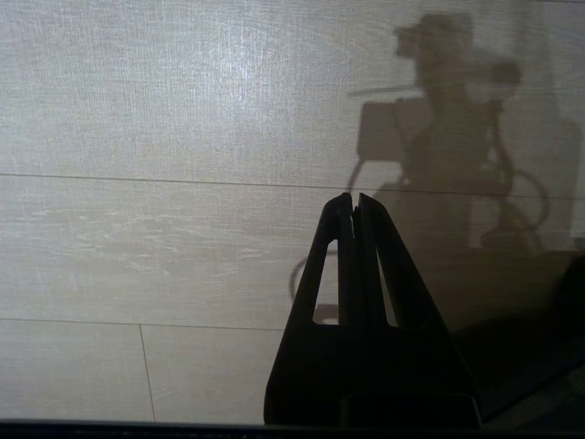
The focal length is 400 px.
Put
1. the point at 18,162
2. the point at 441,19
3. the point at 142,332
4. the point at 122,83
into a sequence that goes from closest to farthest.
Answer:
1. the point at 441,19
2. the point at 122,83
3. the point at 18,162
4. the point at 142,332

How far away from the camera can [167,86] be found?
41.5 centimetres

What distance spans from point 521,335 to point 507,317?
3.6 centimetres

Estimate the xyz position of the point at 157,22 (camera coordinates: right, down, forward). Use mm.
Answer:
(-130, -192, 393)

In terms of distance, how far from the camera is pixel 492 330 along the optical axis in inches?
19.75

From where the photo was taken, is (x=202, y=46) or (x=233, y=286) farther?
(x=233, y=286)

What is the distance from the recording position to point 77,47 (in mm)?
408

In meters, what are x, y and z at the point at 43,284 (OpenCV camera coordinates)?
(-0.313, 0.082, 0.517)

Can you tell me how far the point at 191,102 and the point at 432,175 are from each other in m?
0.27

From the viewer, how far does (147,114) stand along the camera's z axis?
1.402 feet

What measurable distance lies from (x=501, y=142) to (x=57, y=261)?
53.9cm

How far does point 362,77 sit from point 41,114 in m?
0.34

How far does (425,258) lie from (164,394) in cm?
41.4

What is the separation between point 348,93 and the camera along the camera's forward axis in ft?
1.33

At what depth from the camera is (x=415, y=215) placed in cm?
45.1

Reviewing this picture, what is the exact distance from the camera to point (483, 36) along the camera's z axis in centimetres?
37.6

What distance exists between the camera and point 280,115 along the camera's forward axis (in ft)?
1.37

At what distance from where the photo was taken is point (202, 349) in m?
0.54

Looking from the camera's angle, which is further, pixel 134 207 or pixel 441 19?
pixel 134 207

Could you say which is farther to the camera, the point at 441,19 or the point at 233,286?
the point at 233,286

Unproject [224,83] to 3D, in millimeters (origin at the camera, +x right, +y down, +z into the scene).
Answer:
(-68, -139, 411)

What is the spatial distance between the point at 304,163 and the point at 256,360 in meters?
0.28

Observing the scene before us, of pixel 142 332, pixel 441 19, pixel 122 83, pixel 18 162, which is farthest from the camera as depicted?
pixel 142 332
